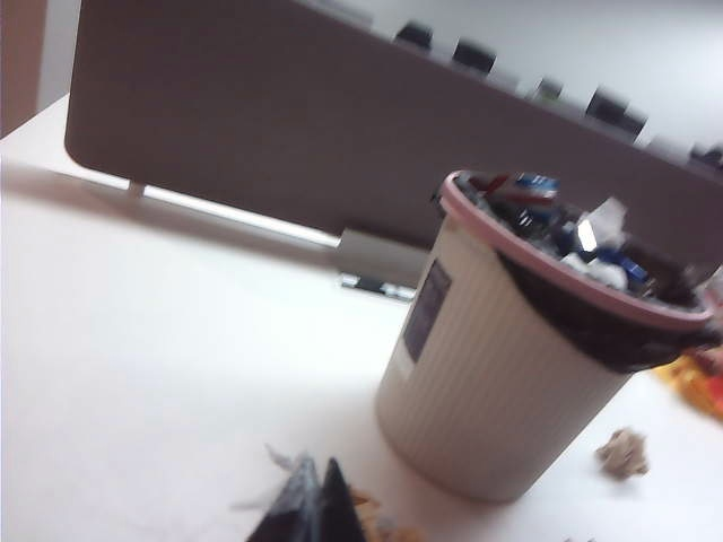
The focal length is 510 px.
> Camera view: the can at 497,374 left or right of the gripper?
right
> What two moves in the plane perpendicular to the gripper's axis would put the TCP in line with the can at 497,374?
4.4 in right and 7.9 in down
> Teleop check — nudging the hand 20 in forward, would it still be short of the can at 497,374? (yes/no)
no
